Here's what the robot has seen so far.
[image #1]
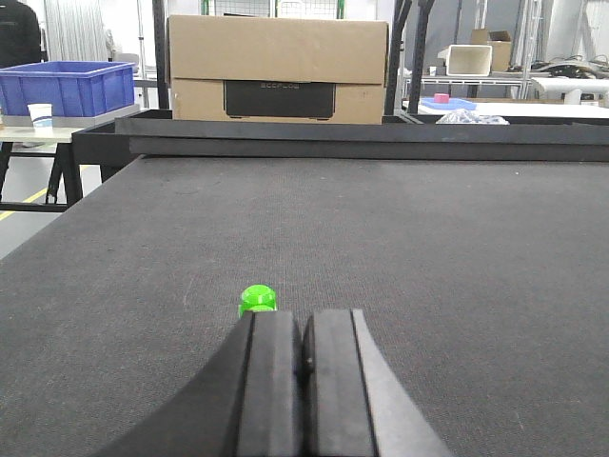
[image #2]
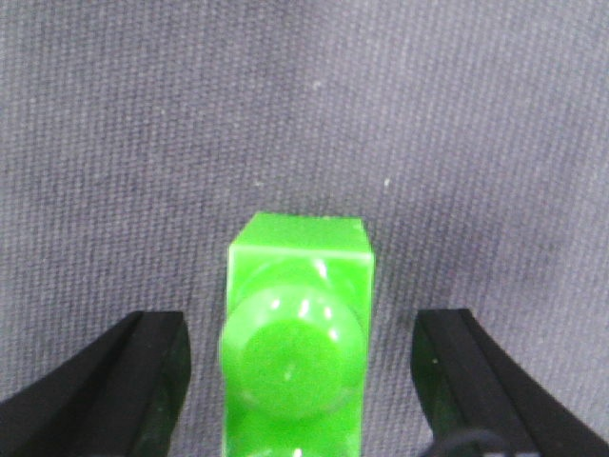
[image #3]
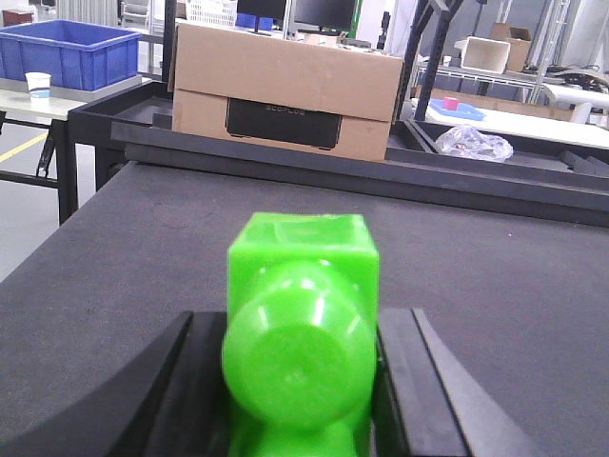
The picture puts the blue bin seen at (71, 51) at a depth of 142.2 centimetres.
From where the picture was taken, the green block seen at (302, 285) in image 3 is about 8.5 centimetres away.
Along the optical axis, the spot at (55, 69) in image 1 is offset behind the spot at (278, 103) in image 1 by 76.5 centimetres.
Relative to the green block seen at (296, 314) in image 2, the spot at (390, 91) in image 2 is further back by 3.9 centimetres.
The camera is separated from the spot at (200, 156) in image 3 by 97.9 centimetres.
